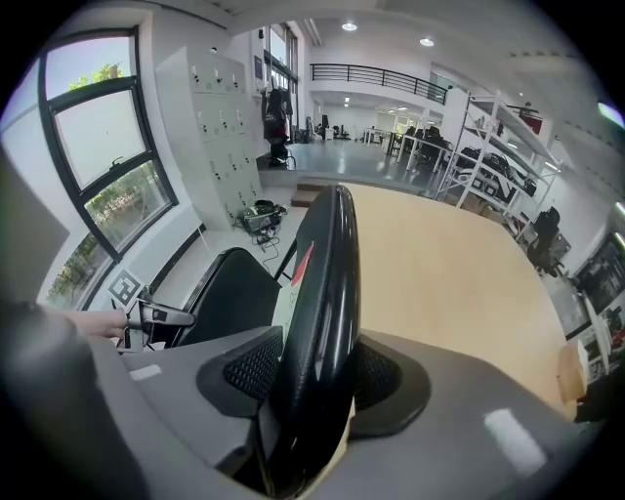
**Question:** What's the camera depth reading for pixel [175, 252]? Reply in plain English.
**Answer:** 1.22 meters, roughly.

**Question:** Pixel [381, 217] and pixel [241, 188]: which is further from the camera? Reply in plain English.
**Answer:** Pixel [241, 188], I'd say.

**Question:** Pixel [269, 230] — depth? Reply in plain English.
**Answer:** It's about 1.48 meters away.

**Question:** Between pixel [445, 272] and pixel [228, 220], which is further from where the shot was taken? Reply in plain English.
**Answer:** Probably pixel [228, 220].

